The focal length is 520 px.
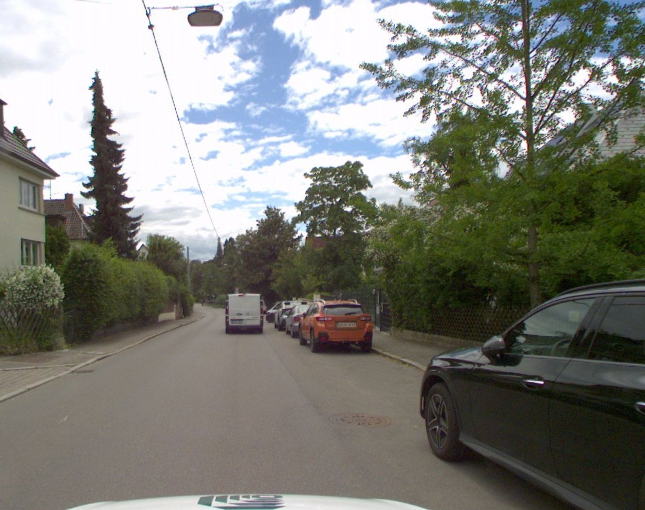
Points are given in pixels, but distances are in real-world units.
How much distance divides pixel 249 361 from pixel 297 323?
844cm

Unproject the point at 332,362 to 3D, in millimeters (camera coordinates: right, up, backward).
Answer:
(160, -2652, -12893)

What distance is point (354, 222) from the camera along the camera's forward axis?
136 ft

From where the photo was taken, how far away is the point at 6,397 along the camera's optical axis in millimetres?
8088

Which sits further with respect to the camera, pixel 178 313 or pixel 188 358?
pixel 178 313

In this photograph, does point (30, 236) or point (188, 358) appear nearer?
point (188, 358)

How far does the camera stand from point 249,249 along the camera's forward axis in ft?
253

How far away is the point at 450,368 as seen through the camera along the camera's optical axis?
16.2ft

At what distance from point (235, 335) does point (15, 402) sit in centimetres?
1559

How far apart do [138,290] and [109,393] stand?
17.5 metres

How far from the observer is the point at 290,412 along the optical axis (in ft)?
22.8

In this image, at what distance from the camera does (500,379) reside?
4143 mm

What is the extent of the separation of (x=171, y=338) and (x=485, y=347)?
768 inches

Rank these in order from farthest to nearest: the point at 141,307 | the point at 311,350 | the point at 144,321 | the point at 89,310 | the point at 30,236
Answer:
the point at 144,321 > the point at 141,307 > the point at 30,236 > the point at 89,310 > the point at 311,350

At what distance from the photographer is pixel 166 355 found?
14.7 metres

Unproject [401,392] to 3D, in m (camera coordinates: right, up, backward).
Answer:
(1.24, -2.27, -8.78)

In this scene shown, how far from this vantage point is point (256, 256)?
7317cm

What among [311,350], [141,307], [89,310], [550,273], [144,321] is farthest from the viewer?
[144,321]

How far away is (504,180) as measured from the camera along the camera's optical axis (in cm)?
1295

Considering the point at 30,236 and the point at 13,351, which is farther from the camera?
the point at 30,236

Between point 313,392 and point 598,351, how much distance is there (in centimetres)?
577

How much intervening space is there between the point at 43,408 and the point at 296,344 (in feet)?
39.2

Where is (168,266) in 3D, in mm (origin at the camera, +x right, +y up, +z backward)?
(-13462, -983, -43341)
